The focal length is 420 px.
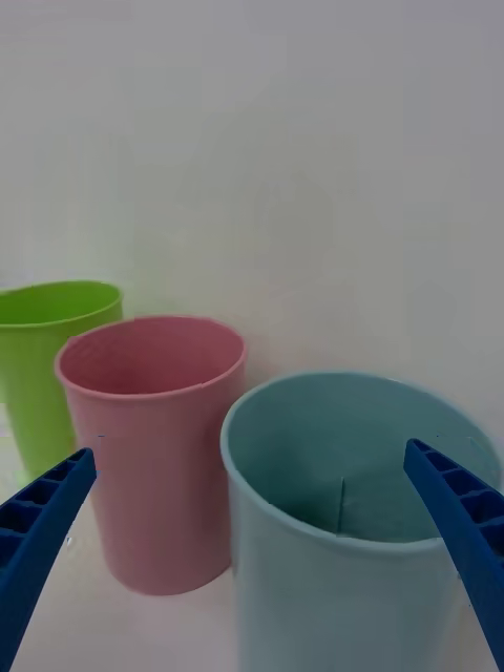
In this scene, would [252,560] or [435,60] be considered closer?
[252,560]

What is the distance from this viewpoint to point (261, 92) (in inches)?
14.24

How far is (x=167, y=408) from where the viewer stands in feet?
0.989

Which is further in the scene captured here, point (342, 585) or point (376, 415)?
point (376, 415)

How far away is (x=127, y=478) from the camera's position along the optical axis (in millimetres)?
333

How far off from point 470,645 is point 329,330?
29.4 centimetres

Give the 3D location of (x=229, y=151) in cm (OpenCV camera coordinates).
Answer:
(-1.8, -18.2, 39.9)

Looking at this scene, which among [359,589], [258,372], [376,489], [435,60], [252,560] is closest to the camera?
[359,589]

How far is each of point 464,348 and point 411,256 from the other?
0.087 m

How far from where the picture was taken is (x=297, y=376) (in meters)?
0.319

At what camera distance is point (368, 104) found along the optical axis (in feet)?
1.029

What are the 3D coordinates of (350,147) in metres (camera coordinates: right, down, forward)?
(0.083, -0.155, 0.331)

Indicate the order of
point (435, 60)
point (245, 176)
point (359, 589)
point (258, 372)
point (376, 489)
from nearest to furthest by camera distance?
point (359, 589) → point (435, 60) → point (376, 489) → point (245, 176) → point (258, 372)

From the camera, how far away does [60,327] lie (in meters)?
0.423

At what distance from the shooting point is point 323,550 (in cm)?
18.8

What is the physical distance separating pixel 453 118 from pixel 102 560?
497mm

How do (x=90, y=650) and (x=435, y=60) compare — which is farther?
(x=90, y=650)

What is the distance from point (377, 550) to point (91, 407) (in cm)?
22.0

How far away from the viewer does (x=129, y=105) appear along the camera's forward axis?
1.501 ft

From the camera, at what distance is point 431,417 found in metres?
0.289

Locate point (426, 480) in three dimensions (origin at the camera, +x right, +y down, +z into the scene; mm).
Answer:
(55, 43, 125)

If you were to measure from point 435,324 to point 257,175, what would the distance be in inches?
8.25

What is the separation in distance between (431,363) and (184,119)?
33.9 centimetres
